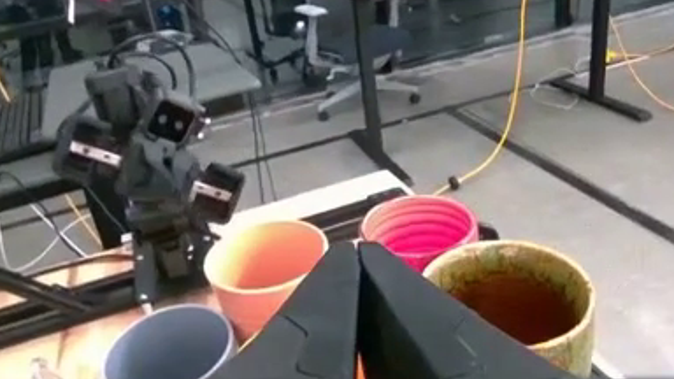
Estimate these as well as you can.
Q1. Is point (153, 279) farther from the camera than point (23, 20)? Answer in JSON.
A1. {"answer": false}

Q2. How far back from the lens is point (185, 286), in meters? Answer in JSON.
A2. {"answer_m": 0.8}

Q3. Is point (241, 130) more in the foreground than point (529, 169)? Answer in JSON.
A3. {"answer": false}

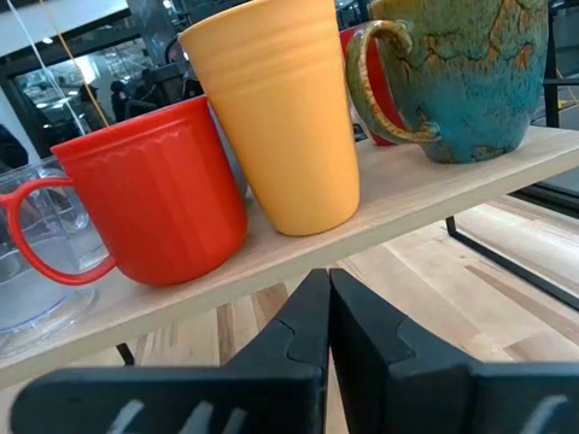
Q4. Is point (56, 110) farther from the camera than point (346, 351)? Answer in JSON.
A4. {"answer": true}

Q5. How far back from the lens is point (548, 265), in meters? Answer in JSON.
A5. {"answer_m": 0.4}

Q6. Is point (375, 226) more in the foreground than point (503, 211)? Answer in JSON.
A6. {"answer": true}

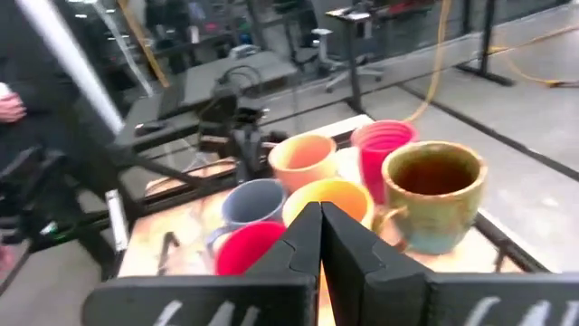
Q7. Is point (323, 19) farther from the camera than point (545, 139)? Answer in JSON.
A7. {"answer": true}

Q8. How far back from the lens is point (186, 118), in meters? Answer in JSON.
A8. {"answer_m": 1.2}

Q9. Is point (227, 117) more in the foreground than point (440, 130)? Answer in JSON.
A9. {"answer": true}

